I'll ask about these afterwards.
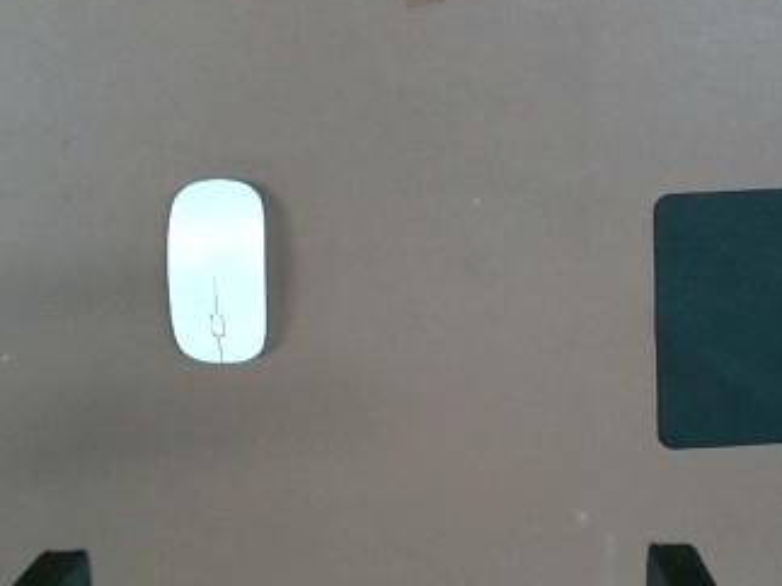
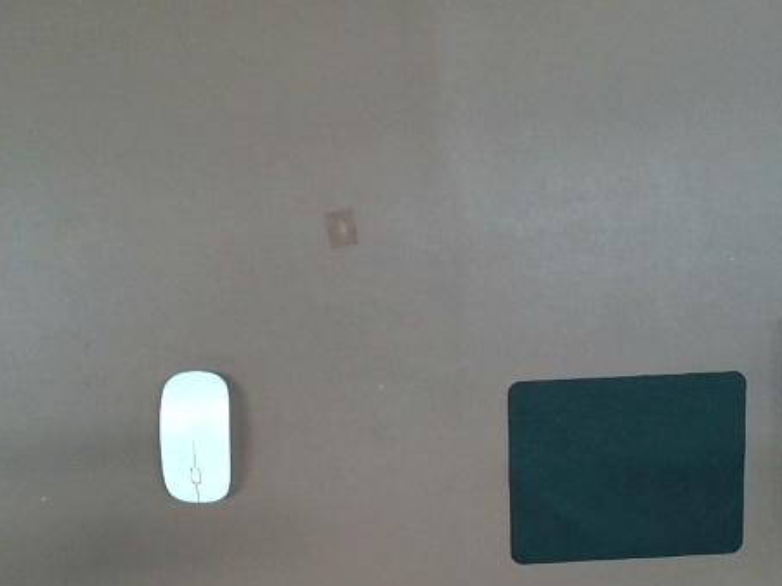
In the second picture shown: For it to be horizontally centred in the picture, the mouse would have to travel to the right.
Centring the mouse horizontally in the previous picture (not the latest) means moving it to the right.
